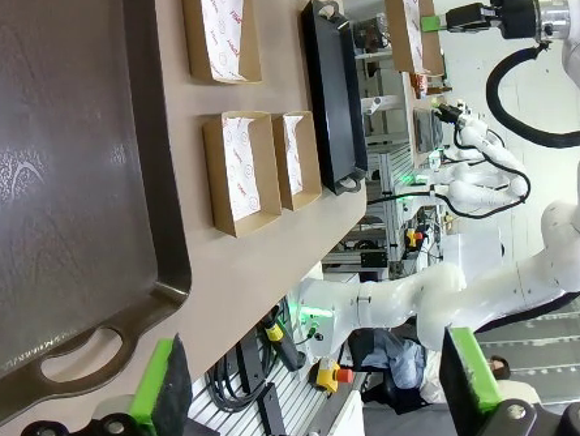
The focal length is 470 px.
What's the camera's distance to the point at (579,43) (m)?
0.582 m
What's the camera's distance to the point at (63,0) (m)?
0.329 m
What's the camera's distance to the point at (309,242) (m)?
0.814 m
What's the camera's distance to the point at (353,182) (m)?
1.051 m
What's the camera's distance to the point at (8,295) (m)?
0.286 m
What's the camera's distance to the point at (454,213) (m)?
2.603 m
